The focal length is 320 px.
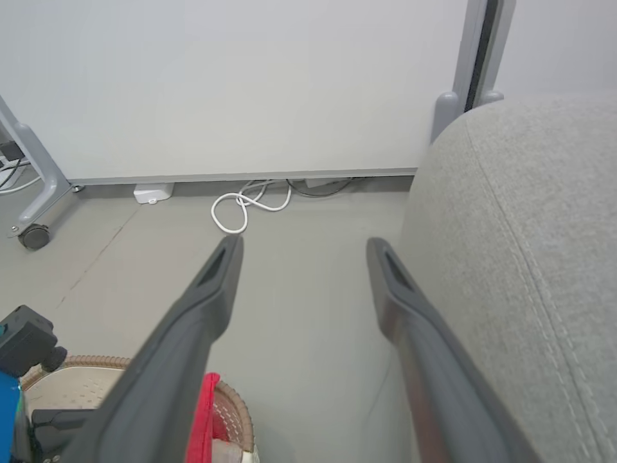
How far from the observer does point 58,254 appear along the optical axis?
0.731m

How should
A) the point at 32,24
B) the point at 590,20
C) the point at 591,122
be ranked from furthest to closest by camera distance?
the point at 32,24 → the point at 590,20 → the point at 591,122

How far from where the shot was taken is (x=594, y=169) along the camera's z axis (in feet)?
0.632

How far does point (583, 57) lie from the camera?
19.84 inches

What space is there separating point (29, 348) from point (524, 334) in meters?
0.291

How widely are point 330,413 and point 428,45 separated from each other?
0.602 m

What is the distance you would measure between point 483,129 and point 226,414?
37.0 cm

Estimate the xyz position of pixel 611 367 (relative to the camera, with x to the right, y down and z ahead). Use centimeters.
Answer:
(12.2, 5.5, 12.1)

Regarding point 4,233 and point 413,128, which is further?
point 4,233

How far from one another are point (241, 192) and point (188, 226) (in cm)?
15.9

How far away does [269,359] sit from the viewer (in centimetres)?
50.2

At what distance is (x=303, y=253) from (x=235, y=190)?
301 mm

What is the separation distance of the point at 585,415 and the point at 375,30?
57.4 centimetres

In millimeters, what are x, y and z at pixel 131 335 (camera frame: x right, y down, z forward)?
(-319, 186, 555)

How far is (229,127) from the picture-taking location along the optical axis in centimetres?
67.4

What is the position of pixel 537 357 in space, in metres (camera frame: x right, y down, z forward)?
(0.105, 0.058, 0.142)

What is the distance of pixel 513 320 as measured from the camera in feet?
0.525

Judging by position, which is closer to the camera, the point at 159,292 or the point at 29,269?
the point at 159,292

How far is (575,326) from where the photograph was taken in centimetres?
13.8

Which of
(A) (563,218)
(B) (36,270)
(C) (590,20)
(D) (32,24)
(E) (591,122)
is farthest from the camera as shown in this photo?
(B) (36,270)

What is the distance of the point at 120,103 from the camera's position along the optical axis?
66.0cm

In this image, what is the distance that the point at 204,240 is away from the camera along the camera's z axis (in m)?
0.716

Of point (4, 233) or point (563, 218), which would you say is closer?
point (563, 218)
